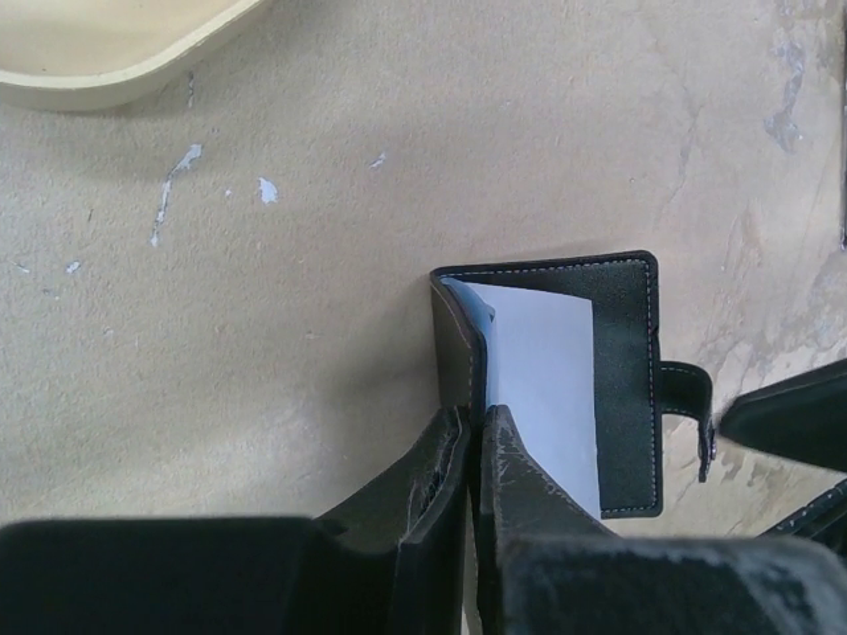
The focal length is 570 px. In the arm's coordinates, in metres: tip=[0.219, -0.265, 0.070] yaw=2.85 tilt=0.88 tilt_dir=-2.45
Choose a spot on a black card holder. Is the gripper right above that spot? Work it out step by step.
Black card holder: pixel (645, 386)
Spot straight below the gripper: (385, 375)
Gap right in the picture ≈ 0.075 m
Gap up in the picture ≈ -0.004 m
Picture right, in the arm's axes = (cos(yaw), sin(yaw)) = (cos(2.85), sin(2.85)) = (-0.958, 0.287)
Picture up, in the arm's axes = (-sin(yaw), cos(yaw)) = (-0.287, -0.958)
Move = gap right × picture right + gap up × picture up = 0.075 × (-0.958, 0.287) + (-0.004) × (-0.287, -0.958) = (-0.071, 0.025) m
Goal = tip + move = (0.219, -0.265) + (-0.071, 0.025) = (0.148, -0.240) m
Distance to move = √((-0.071)² + 0.025²) = 0.075 m
Lined up (within 0.02 m)? 0.075 ≥ 0.02, so no
